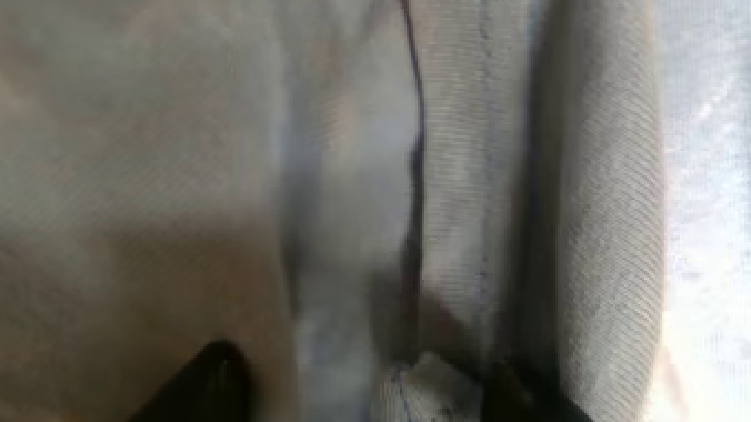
How far are the gripper fingertips from the cloth at pixel (401,54) in centimeters? -> roughly 4.4 cm
